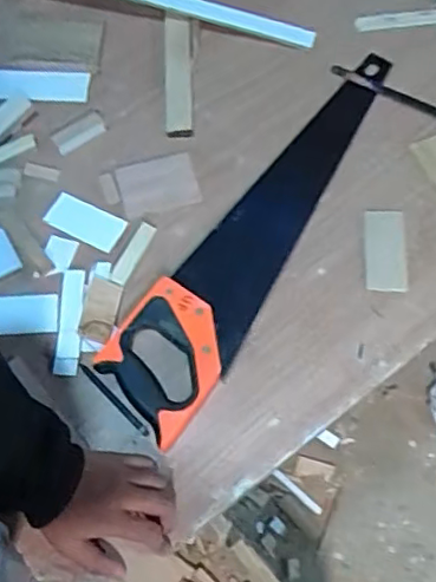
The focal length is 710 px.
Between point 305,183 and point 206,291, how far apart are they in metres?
0.183

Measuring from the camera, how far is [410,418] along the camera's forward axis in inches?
57.70

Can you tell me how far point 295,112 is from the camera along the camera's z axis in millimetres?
868

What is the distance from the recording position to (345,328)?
74.6 centimetres

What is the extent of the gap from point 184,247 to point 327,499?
0.814 metres

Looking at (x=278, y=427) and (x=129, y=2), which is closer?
(x=278, y=427)

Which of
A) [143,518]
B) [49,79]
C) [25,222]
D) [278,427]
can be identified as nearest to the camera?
[143,518]

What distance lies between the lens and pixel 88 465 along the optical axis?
25.56 inches

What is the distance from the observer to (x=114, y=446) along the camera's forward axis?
69.8 cm

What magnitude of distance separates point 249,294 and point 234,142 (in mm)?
209

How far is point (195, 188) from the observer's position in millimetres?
822

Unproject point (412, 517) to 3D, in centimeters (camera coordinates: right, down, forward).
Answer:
(38.6, 45.1, 139.5)

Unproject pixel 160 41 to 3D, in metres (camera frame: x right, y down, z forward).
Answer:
(-0.075, -0.319, 0.919)

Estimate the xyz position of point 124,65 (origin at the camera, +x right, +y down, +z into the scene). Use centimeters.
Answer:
(-12.0, -28.8, 91.5)

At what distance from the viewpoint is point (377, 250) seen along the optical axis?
789 millimetres

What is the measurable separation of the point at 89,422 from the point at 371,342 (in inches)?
11.91

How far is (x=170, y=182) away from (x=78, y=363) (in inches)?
9.38

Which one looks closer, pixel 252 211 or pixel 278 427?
pixel 278 427

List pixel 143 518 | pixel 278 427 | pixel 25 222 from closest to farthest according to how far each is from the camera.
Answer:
pixel 143 518 < pixel 278 427 < pixel 25 222

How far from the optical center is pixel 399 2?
0.960m

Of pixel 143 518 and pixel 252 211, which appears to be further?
pixel 252 211

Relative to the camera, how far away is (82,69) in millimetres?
899

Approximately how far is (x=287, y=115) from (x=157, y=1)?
24.0 centimetres
